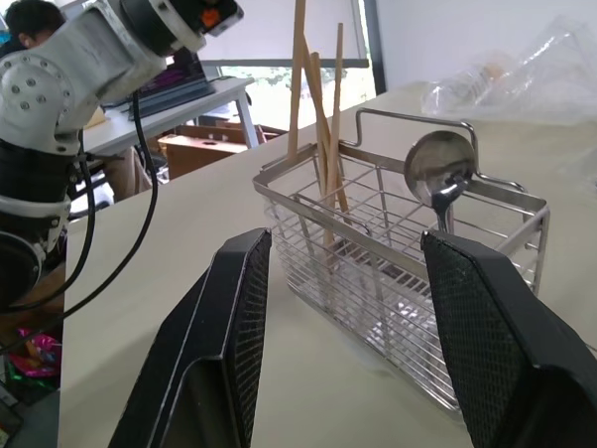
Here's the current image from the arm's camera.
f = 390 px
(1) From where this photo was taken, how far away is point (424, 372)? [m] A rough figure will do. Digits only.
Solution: 0.29
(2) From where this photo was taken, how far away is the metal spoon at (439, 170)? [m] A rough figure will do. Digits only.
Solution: 0.25
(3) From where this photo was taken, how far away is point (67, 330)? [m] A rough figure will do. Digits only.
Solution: 0.44
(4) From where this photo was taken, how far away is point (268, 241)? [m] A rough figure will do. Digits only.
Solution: 0.09
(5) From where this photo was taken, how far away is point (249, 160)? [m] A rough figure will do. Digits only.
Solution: 0.73
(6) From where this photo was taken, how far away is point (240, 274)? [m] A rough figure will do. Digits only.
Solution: 0.07
